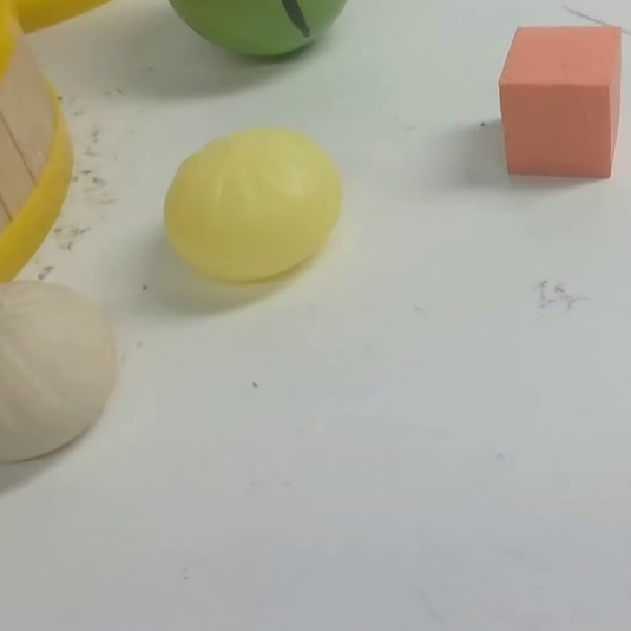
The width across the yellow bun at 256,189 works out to 53 mm.
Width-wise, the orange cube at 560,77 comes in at 35 mm.
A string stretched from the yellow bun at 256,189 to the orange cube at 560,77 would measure 96 mm.
